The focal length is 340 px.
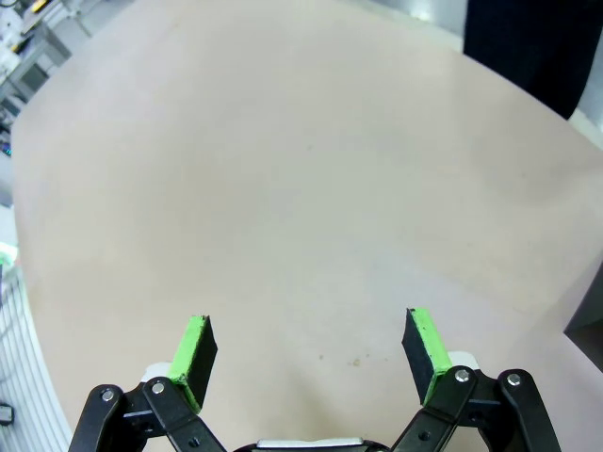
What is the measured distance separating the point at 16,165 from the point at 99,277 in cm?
43.1

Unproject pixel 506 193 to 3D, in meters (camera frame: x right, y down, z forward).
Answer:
(0.172, -0.034, 0.251)

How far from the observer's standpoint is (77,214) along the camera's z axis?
1.251 ft

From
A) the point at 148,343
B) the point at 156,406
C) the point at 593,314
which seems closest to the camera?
the point at 156,406

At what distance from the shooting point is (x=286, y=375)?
24.5 cm

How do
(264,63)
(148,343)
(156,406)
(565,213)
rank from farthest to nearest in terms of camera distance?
(264,63) → (148,343) → (565,213) → (156,406)

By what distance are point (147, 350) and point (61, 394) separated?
0.149 meters

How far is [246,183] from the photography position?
322 millimetres

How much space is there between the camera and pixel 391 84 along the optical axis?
0.324m

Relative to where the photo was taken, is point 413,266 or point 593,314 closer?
point 593,314

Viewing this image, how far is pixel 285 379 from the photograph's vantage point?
0.802 feet

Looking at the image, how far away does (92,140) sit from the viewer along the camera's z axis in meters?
0.434

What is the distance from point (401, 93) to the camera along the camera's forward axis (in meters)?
0.316

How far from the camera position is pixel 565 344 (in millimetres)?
194

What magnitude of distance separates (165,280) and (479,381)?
11.20 inches

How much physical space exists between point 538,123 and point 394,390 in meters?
0.276

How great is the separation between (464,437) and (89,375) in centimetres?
35.1

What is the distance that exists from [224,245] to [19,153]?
1.921ft

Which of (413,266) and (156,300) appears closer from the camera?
(413,266)

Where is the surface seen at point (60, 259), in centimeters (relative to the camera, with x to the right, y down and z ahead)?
(-30.6, 3.2, 36.3)

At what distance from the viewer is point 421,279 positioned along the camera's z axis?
0.808 ft

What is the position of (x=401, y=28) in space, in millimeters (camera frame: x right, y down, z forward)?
(124, -252, 356)
